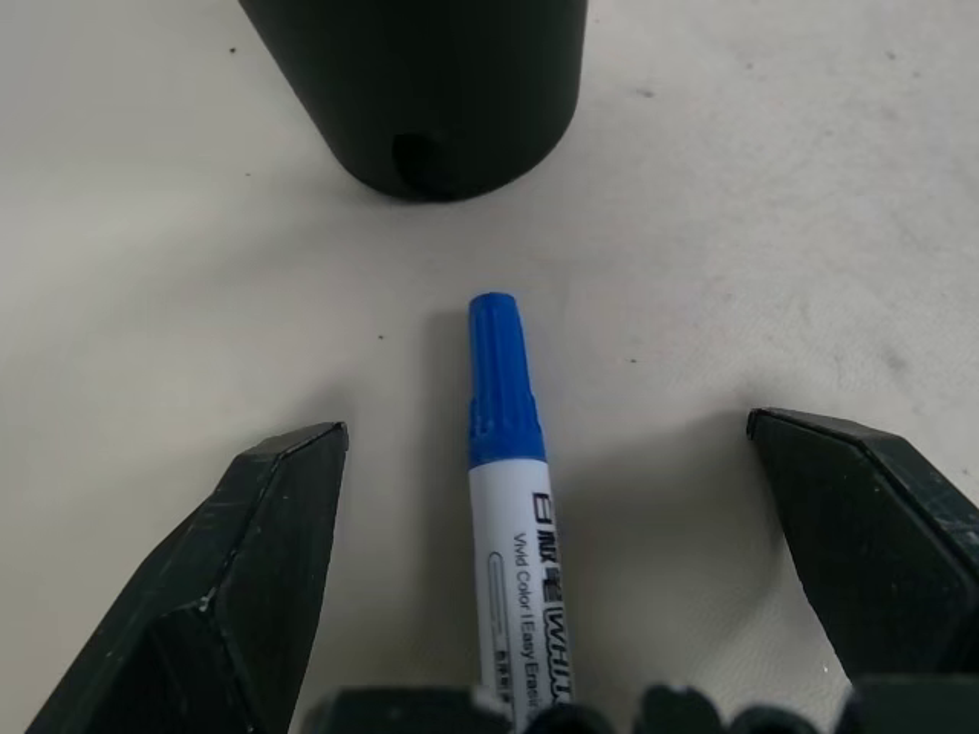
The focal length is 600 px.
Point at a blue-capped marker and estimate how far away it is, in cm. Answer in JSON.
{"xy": [525, 656], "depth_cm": 8.1}
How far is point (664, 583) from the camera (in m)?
0.09
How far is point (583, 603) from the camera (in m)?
0.10
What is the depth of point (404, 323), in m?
0.12
